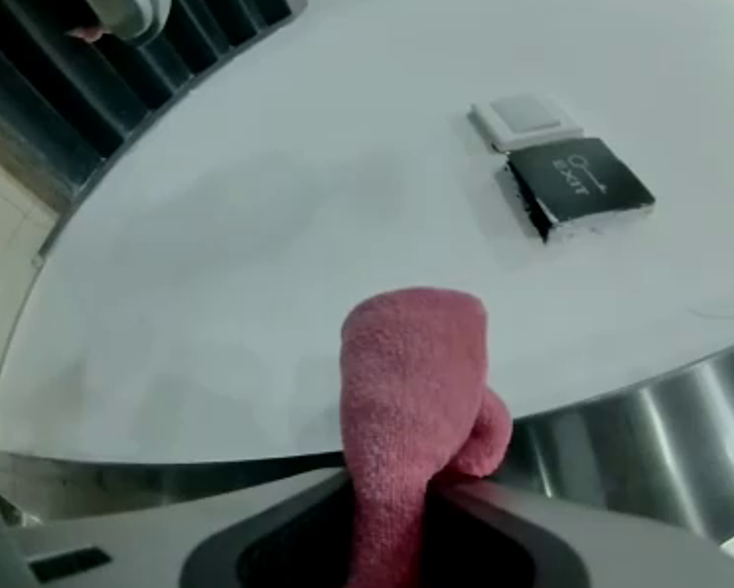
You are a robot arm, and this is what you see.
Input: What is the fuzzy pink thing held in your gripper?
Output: It is a pink cloth.
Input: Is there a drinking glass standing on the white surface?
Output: No, there isn't.
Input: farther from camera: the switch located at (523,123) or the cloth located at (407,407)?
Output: switch
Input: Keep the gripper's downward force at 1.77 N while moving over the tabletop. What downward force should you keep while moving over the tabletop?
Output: You should keep a downward force of 1.77 N.
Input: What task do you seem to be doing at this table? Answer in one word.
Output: Wiping
